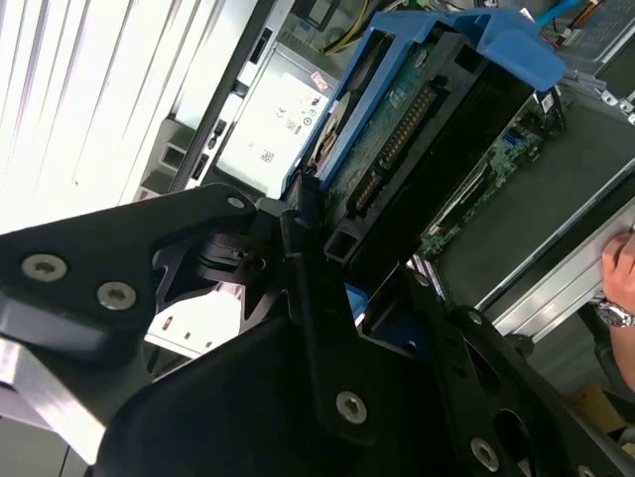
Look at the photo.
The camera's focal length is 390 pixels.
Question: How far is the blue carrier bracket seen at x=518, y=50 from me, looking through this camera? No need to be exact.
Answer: approximately 9cm

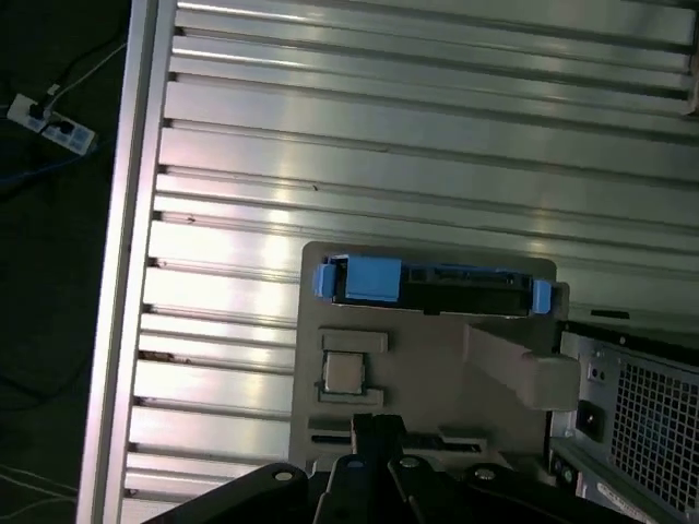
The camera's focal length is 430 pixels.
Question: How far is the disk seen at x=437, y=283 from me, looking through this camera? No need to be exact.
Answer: approximately 22cm

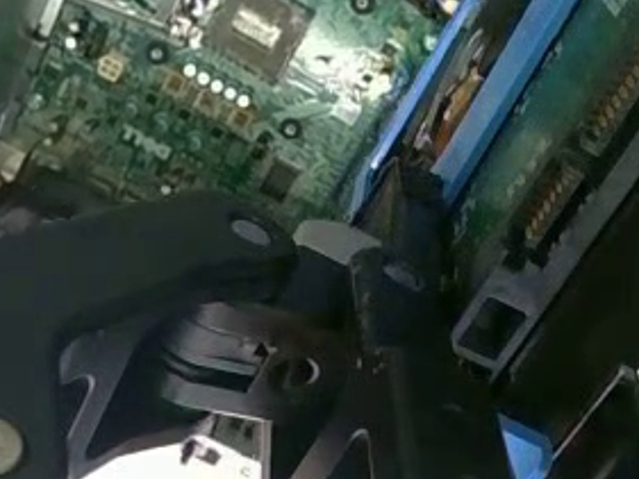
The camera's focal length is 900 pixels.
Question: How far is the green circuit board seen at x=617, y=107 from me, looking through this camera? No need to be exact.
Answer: approximately 11cm

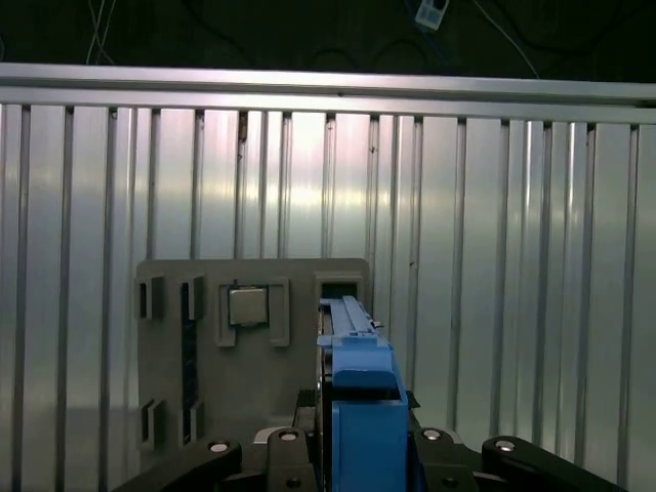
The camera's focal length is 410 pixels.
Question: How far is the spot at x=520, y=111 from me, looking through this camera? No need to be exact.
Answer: approximately 37cm

